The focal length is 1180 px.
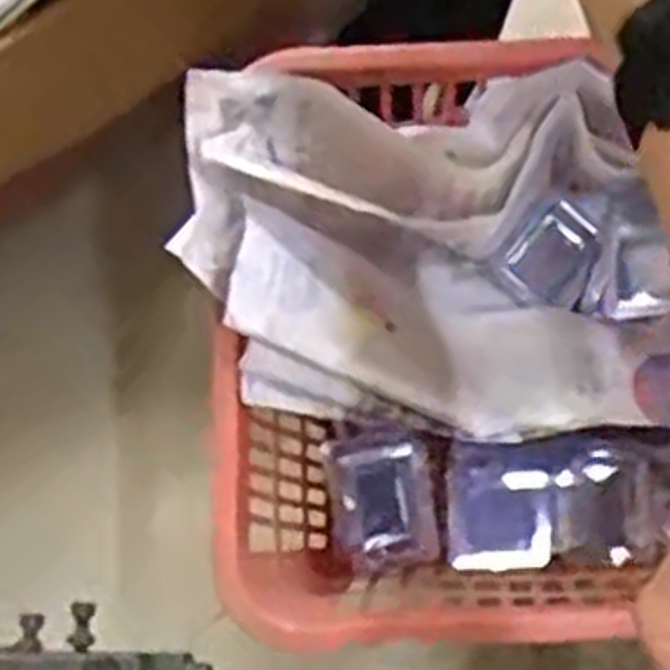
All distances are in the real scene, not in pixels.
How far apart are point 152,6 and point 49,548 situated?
54.8 centimetres

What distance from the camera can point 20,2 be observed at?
2.994ft

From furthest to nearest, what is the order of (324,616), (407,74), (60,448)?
(60,448) > (407,74) > (324,616)

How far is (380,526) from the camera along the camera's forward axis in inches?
31.75

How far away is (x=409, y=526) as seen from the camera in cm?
82.3

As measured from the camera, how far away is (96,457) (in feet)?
4.017

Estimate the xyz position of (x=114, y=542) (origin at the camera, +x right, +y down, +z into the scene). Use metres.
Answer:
(-0.223, 0.213, 1.226)

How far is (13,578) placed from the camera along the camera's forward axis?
3.940 ft

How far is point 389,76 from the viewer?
783 millimetres

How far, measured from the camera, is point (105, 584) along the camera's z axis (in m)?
1.219

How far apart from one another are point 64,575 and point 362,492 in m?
0.522

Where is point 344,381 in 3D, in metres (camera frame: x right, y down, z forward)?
(0.006, 0.028, 0.699)

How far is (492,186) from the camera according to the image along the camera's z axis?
782 millimetres

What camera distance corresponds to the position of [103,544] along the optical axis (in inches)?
48.19

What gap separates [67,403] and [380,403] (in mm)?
571

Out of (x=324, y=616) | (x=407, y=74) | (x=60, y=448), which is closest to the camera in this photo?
(x=324, y=616)

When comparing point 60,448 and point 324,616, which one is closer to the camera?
point 324,616

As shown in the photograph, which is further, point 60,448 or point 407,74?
point 60,448

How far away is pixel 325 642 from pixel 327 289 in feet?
0.694

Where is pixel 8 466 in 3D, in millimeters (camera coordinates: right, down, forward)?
(-323, 133, 1210)

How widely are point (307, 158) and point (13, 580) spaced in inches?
24.42

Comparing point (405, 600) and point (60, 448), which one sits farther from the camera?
point (60, 448)

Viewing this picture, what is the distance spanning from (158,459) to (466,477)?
0.504 m
